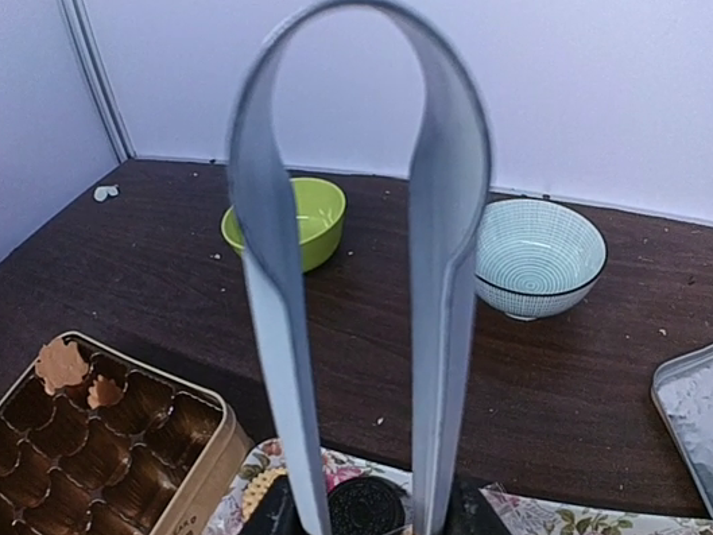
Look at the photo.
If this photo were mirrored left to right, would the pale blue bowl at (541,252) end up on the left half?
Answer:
yes
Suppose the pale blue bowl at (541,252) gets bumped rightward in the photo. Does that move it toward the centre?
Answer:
no
